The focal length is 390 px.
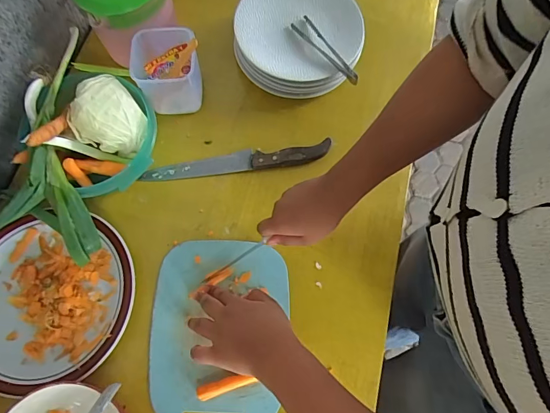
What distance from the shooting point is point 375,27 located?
2.213 feet

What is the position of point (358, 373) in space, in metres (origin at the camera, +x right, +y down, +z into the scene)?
(0.107, 0.215, 0.516)

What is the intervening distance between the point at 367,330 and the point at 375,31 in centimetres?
49.3

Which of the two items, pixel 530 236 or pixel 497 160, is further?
pixel 497 160

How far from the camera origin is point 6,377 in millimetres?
487

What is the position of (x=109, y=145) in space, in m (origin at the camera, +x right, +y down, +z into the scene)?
(-0.228, -0.084, 0.522)

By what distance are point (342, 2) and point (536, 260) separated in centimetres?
54.3

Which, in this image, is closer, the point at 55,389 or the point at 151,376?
the point at 55,389

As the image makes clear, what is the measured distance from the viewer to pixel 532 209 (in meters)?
0.222

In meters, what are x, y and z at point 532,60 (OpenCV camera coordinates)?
(0.164, -0.094, 0.254)

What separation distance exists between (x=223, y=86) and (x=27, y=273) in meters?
0.411

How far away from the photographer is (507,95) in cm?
26.7

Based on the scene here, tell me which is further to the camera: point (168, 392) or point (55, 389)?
point (168, 392)

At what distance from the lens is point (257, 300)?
0.482 meters

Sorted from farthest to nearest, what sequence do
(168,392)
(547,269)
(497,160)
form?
(168,392), (497,160), (547,269)

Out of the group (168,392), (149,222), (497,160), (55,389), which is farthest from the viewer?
(149,222)

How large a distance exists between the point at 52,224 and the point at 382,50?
599 mm

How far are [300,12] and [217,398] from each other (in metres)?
0.586

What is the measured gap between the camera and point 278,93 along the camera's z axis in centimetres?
62.0

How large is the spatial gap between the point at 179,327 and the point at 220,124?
31.9 centimetres

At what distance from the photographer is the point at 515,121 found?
243mm

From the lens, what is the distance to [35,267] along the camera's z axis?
20.88 inches

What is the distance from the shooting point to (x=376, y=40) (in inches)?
26.51
